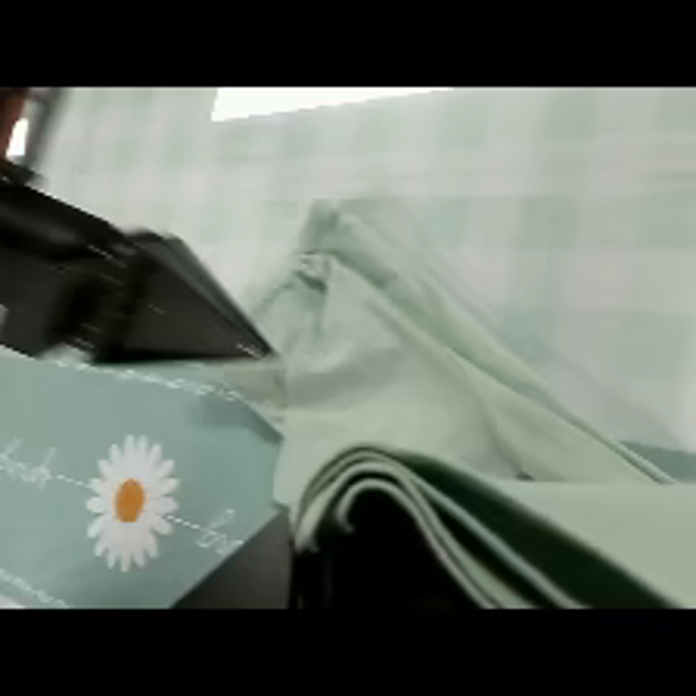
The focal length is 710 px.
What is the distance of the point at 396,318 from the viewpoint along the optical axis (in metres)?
0.501

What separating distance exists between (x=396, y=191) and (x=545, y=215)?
0.393 feet

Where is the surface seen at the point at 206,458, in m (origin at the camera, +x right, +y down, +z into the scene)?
(-0.072, 0.054, 0.540)

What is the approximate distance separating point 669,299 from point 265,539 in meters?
0.347

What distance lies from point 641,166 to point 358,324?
0.206 metres

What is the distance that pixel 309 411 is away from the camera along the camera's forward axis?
510 millimetres

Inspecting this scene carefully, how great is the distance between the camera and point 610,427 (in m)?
0.417

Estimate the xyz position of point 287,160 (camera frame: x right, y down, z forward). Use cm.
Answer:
(-1.3, -19.7, 61.6)

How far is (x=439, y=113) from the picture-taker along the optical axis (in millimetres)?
537

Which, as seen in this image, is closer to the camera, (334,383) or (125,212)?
(334,383)

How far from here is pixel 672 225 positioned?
0.426 meters

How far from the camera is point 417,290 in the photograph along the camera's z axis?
1.658 ft

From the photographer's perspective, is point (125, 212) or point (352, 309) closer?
point (352, 309)

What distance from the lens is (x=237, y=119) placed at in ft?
2.168

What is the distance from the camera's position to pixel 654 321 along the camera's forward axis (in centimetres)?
41.8

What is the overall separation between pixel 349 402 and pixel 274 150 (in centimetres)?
26.0

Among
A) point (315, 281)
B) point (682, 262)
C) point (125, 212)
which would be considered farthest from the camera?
point (125, 212)

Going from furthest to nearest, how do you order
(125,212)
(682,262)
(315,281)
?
(125,212) → (315,281) → (682,262)

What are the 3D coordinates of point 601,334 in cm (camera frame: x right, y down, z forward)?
(18.2, -3.3, 43.4)

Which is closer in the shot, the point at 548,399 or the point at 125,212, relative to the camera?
the point at 548,399

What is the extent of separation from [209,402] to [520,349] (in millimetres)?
233

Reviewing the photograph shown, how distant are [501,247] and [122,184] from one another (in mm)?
430

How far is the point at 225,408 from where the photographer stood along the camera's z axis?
21.33 inches
